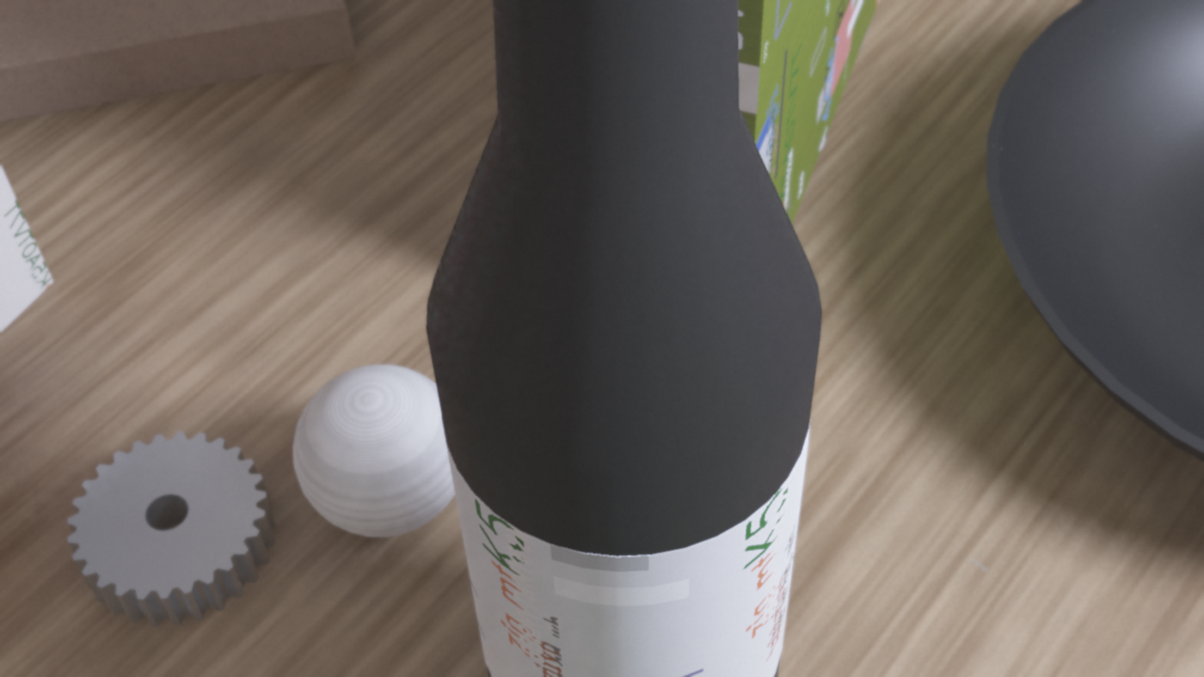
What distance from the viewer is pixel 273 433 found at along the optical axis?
401 millimetres

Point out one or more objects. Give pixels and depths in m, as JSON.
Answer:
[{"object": "ball", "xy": [374, 451], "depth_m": 0.353}]

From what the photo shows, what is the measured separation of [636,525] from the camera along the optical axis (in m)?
0.237

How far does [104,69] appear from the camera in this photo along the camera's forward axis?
0.467 meters

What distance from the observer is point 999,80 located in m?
0.473

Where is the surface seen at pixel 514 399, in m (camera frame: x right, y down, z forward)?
(-0.012, 0.009, 0.225)

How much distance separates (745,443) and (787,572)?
0.199 ft

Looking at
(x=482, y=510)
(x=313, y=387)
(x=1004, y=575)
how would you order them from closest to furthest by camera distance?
1. (x=482, y=510)
2. (x=1004, y=575)
3. (x=313, y=387)

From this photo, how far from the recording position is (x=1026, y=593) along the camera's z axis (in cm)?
36.7

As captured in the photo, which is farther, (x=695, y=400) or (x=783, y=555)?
(x=783, y=555)

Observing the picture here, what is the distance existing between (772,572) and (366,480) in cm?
11.5

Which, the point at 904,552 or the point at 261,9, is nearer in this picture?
the point at 904,552

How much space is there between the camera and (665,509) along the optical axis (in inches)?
9.23

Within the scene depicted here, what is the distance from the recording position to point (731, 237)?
0.699 ft

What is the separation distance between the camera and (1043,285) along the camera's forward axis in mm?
389

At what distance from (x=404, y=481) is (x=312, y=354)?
0.243 ft

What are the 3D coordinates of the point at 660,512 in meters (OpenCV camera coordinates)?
(0.008, 0.025, 0.235)

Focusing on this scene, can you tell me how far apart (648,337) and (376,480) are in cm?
15.3
